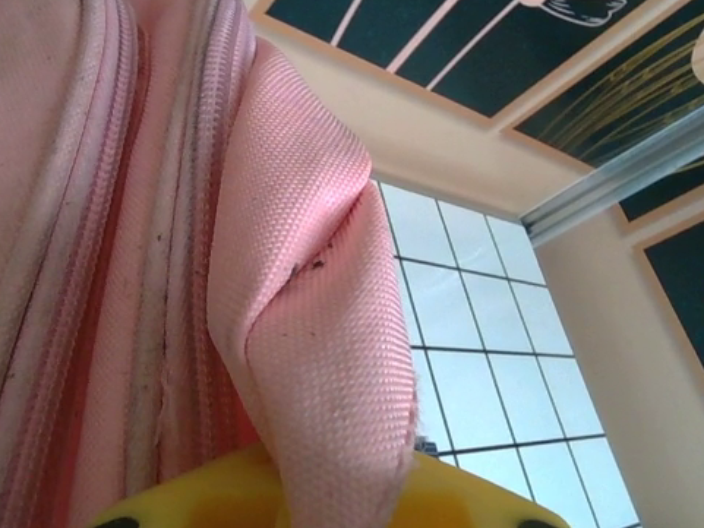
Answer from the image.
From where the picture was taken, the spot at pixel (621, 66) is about 63 cm away.
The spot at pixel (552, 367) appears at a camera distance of 72 cm.
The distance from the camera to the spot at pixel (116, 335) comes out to 10 cm.
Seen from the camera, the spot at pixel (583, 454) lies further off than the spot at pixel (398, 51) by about 15 cm.
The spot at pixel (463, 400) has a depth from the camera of 58 cm.
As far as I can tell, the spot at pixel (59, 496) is 9 cm from the camera.
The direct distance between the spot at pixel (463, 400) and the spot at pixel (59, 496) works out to 52 cm.
